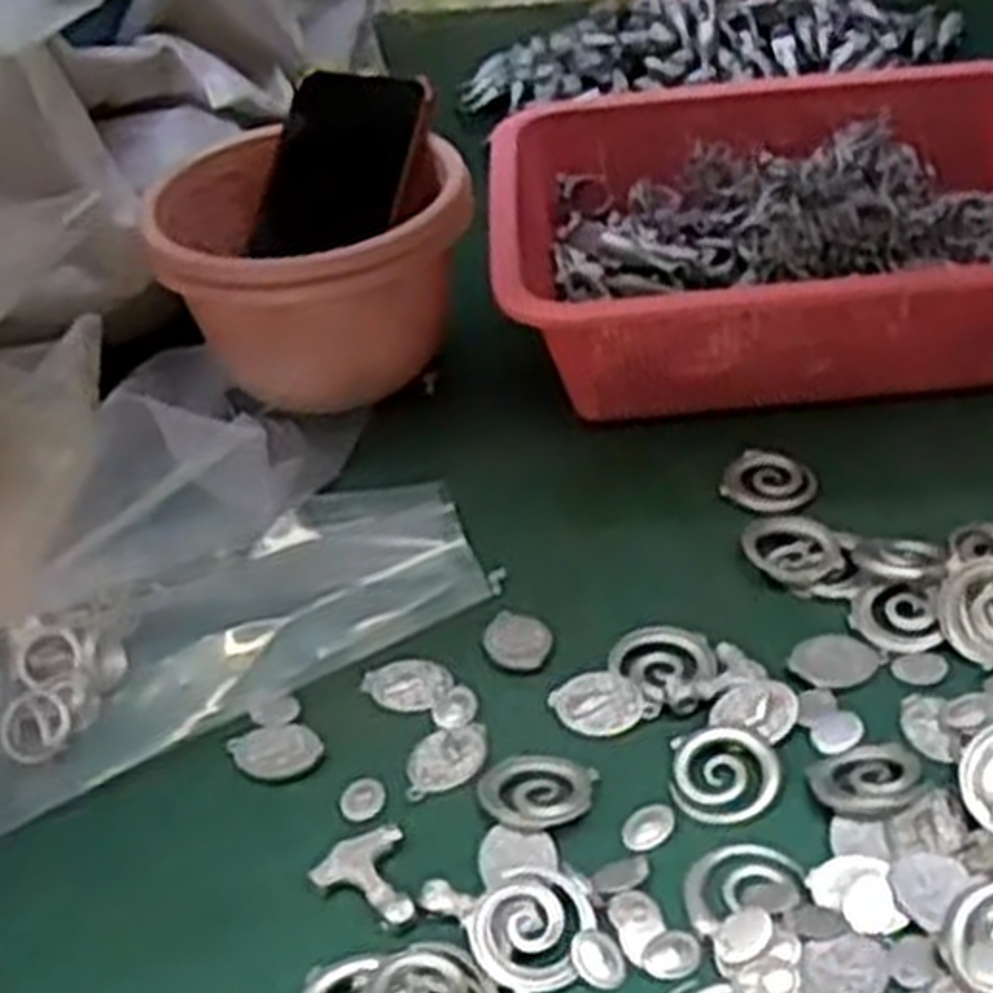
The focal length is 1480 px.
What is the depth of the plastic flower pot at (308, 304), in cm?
69.9
